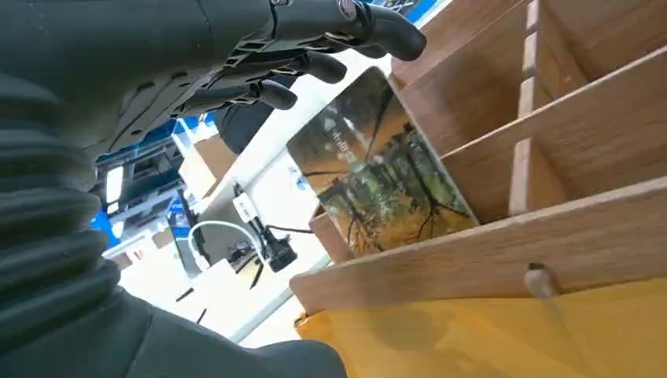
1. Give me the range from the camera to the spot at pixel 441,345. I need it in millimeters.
93 mm.
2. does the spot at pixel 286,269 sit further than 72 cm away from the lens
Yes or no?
No.
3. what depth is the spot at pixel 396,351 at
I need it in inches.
4.2 in.
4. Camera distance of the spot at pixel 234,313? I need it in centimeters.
38.8 cm.
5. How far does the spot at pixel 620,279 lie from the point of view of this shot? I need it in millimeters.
57 mm.
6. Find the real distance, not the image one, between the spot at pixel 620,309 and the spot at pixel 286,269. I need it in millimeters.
395 mm.
